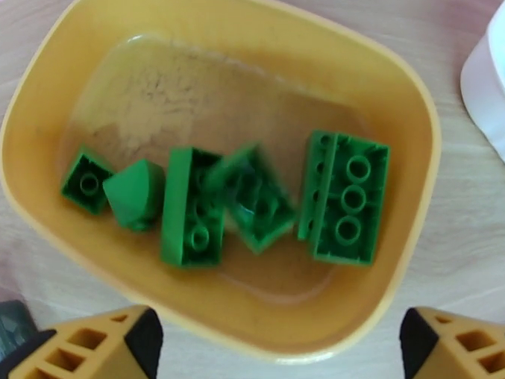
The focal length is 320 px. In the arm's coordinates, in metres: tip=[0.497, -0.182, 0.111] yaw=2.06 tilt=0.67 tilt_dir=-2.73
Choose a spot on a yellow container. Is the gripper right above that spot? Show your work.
Yellow container: at (201, 8)
Where the gripper would land: (271, 282)
Error right in the image ~ -0.046 m
Error up in the image ~ 0.160 m
Image right, in the arm's axes = (cos(yaw), sin(yaw)) = (cos(2.06), sin(2.06)) = (-0.470, 0.883)
Image up, in the arm's axes = (-sin(yaw), cos(yaw)) = (-0.883, -0.470)
Move = error right * image right + error up * image up = -0.046 * (-0.470, 0.883) + 0.160 * (-0.883, -0.470) = (-0.120, -0.116) m
New position = tip + move = (0.497, -0.182) + (-0.120, -0.116) = (0.377, -0.298) m
Distance to move = sqrt((-0.120)**2 + (-0.116)**2) = 0.167 m
Lined up (within 0.02 m)? 0.167 >= 0.02, so no
